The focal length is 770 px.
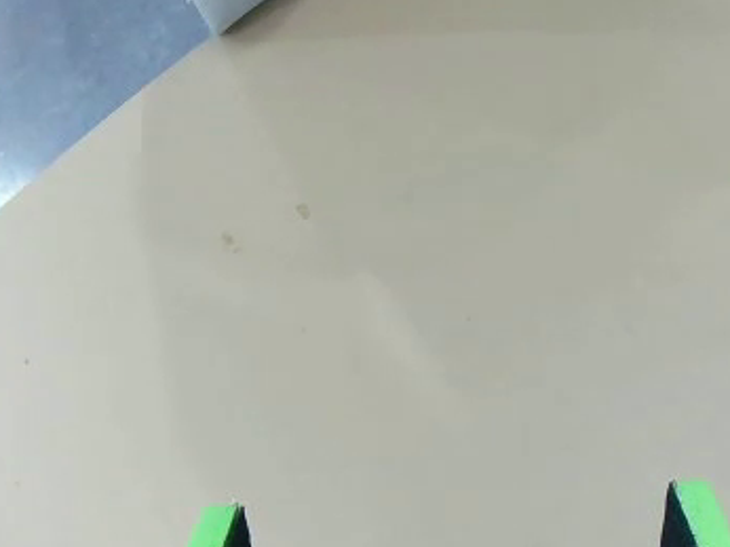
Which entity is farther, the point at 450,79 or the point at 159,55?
the point at 159,55

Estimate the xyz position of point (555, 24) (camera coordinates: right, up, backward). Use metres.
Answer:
(0.134, 0.175, -0.507)

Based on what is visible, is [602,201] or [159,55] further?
[159,55]

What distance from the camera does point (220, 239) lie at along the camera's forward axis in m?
0.530

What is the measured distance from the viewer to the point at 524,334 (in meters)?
0.452

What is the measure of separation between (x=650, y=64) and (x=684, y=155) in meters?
0.071

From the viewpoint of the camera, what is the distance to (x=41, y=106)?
5.938 ft

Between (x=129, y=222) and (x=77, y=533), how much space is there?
0.233m

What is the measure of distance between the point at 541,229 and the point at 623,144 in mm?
79

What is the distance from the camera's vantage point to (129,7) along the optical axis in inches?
71.95

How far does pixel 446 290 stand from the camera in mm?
474

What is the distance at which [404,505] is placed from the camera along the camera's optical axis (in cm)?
44.2

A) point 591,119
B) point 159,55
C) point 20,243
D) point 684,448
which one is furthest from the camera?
point 159,55

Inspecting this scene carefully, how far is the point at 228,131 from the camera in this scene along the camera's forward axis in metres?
0.556

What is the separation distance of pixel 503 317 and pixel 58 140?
5.199 feet

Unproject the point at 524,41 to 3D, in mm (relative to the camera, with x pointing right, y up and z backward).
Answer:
(111, 163, -510)

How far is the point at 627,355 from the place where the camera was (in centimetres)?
43.1

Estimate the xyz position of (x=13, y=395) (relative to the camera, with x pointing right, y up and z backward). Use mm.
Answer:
(-272, -95, -545)

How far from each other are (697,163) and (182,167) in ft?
1.197

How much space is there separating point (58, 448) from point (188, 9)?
148.5 centimetres

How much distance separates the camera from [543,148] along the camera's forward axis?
48.3cm

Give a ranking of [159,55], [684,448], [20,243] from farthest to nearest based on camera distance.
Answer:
1. [159,55]
2. [20,243]
3. [684,448]
